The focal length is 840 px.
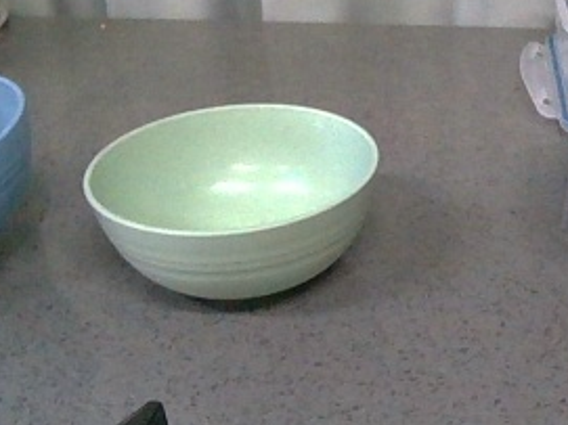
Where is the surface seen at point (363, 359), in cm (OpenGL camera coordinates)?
(3.4, -6.3, -35.4)

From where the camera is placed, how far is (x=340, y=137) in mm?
437

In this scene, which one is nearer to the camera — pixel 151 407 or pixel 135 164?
pixel 151 407

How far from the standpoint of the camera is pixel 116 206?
40.8cm

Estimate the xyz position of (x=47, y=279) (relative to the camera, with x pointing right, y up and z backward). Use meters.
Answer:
(-0.114, -0.033, -0.432)

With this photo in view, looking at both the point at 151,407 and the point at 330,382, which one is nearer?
the point at 151,407

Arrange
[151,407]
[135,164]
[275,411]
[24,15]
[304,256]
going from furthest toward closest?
[24,15] → [135,164] → [304,256] → [275,411] → [151,407]

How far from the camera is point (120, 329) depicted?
38.9 centimetres

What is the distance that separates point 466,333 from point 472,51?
1.285 ft

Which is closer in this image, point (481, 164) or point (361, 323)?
point (361, 323)

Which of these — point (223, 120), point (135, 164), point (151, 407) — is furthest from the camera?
point (223, 120)

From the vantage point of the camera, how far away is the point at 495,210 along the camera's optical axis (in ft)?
1.495

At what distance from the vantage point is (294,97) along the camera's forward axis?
0.632m

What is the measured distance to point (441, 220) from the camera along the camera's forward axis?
1.479 ft

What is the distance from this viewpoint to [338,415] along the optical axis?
0.324 metres

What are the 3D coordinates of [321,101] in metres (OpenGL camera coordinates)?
(0.029, 0.081, -0.619)

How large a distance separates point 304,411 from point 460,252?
0.446 feet

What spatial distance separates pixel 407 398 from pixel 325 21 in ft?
1.724

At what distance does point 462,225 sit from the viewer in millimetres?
445

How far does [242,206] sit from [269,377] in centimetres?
13.2

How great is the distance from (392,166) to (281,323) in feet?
0.553

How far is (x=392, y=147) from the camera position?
539 millimetres

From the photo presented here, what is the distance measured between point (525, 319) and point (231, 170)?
0.182m
